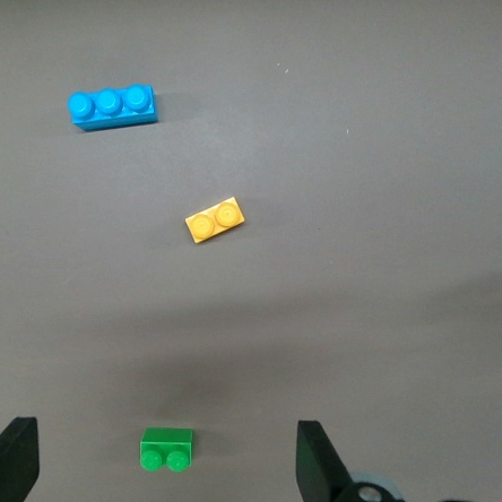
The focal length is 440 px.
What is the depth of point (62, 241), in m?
0.55
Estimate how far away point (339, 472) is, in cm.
11.4
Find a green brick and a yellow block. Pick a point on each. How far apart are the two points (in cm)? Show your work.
Green brick: at (166, 448), depth ≈ 52.8 cm
Yellow block: at (215, 221), depth ≈ 50.2 cm
Gap in the image plane ≈ 27.8 cm
Depth gap = 52.8 - 50.2 = 2.6 cm
Total distance = √(gap in the image plane² + depth gap²) = √(27.8² + 2.6²) = 27.9 cm
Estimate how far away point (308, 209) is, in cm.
53.3
